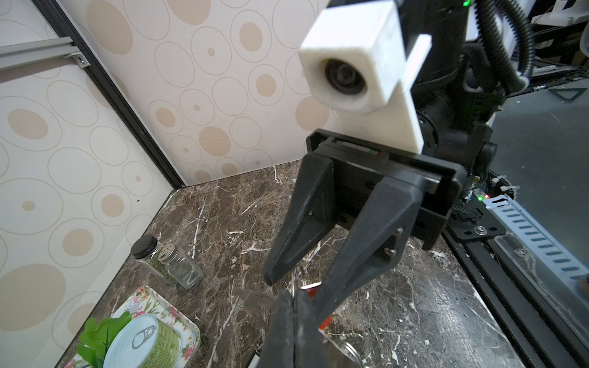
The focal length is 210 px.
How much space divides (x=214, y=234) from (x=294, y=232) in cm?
43.7

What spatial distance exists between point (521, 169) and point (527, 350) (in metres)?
0.317

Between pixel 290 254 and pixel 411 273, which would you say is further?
pixel 411 273

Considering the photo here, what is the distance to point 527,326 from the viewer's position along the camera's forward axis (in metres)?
0.243

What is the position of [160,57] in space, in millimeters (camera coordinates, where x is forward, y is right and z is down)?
(550, -351, -317)

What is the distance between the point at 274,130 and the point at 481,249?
0.556 meters

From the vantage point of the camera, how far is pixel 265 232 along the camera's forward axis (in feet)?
1.518

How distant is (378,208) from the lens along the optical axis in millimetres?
106

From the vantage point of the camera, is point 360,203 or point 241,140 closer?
point 360,203

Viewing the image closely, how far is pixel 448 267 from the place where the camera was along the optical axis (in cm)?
31.3

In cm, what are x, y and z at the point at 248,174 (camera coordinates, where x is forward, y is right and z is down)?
(66.1, -13.9, -2.9)

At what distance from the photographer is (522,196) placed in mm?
359

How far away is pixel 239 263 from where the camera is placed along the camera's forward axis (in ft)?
1.384

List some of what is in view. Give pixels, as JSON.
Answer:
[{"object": "red tag", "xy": [310, 291]}]

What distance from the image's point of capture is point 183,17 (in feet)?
1.635

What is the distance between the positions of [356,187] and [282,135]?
564mm

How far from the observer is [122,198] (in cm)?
58.6
